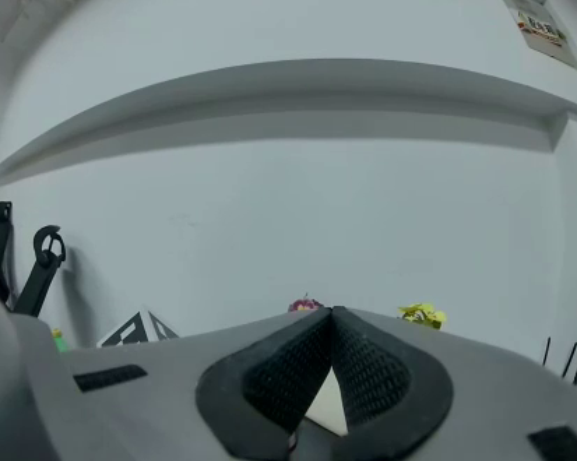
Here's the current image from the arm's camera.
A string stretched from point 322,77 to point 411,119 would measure 31.6cm.
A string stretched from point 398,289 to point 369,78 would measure 64.4cm.
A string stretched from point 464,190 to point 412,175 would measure 18.7cm.
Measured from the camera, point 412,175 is 54.7cm away.
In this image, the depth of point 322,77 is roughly 51.4cm.
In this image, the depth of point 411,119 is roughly 53.8cm.
